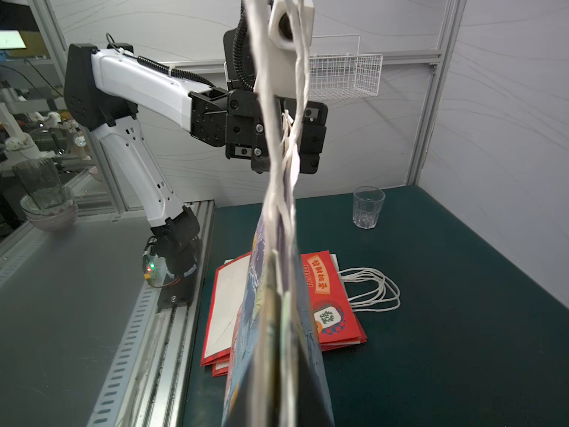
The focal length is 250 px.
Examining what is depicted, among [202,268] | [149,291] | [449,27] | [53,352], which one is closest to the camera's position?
[53,352]

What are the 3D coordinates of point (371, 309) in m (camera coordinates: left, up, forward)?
(-0.175, -0.181, 0.521)

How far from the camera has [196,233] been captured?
0.541m

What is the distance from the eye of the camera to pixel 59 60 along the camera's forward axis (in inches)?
23.77

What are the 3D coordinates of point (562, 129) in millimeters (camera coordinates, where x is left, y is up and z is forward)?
(-556, 158, 523)

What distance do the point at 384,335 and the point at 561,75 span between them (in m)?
0.587

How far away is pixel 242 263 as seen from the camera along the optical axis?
1.811 ft

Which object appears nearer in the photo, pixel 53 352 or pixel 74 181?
pixel 53 352

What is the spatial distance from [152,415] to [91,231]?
567 millimetres

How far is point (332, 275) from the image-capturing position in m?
0.543

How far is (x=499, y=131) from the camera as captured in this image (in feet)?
2.109

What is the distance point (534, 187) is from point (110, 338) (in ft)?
3.057

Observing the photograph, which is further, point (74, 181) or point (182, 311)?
point (74, 181)

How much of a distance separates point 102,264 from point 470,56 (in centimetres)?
108.4

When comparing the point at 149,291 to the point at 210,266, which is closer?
the point at 149,291

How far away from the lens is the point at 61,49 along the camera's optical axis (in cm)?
59.1

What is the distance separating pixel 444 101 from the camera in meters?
0.791

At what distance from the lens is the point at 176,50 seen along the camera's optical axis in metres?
0.631

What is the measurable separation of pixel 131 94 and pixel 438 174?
88.6cm

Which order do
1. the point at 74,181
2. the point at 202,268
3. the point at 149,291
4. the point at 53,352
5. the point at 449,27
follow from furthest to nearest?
the point at 74,181 → the point at 449,27 → the point at 202,268 → the point at 149,291 → the point at 53,352

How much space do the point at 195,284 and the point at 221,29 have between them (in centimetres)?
59.1

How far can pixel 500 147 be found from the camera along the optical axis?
0.649 meters

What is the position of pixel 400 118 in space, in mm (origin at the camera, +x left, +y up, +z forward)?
(-373, 289, 829)
